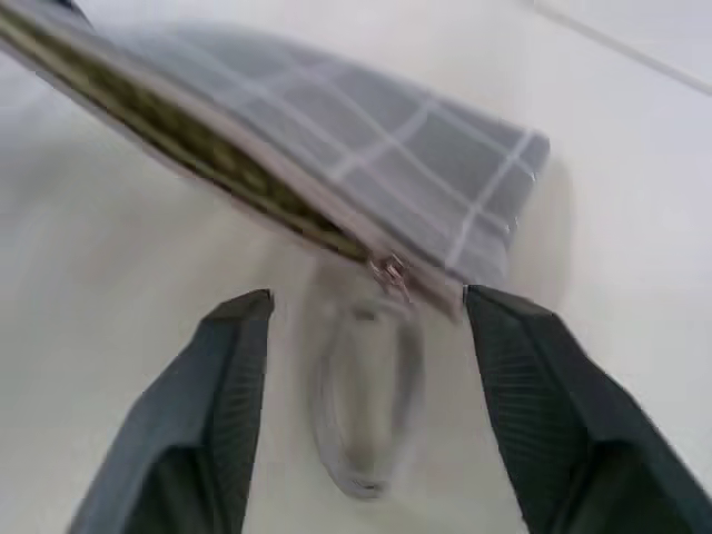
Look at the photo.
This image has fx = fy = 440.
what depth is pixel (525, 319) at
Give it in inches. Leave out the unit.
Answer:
3.0
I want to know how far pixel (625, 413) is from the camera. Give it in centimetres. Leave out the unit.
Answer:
6.1
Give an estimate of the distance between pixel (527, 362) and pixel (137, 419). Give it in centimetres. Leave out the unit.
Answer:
5.9
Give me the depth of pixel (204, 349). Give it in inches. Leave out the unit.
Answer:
2.7
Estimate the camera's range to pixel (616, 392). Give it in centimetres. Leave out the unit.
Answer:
6.3
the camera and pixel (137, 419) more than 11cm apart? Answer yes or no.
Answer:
no
